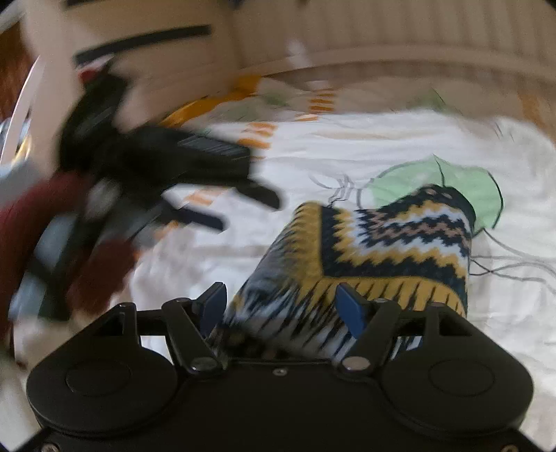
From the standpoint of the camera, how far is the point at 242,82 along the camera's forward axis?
1.11 metres

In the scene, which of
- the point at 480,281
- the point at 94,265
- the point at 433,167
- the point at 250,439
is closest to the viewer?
the point at 250,439

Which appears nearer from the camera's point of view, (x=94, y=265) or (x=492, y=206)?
(x=94, y=265)

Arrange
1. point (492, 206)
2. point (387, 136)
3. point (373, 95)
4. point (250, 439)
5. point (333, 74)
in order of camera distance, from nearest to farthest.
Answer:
point (250, 439) → point (492, 206) → point (387, 136) → point (373, 95) → point (333, 74)

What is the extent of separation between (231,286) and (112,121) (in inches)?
8.53

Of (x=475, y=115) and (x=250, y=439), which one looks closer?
(x=250, y=439)

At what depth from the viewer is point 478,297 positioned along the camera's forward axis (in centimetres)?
18.9

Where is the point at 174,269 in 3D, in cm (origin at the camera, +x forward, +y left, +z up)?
(32.7, 14.5, -5.4)

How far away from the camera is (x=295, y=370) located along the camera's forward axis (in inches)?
2.21

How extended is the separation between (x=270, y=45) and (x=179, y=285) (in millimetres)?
1250

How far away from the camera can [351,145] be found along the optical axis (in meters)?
0.54

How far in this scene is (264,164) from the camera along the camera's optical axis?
21.62 inches

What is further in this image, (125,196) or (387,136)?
(387,136)

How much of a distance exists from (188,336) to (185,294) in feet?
0.78

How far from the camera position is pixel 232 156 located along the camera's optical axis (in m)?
0.14

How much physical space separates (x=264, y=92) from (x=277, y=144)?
56.1cm

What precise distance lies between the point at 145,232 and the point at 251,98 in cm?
98.3

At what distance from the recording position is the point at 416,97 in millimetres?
708

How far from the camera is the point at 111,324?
0.235 ft

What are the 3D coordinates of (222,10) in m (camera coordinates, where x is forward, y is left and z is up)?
(0.987, 0.312, 1.149)

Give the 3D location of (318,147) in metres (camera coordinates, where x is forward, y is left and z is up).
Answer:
(0.565, -0.083, 0.183)

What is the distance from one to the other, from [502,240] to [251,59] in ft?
4.49

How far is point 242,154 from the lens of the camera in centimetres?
14.2
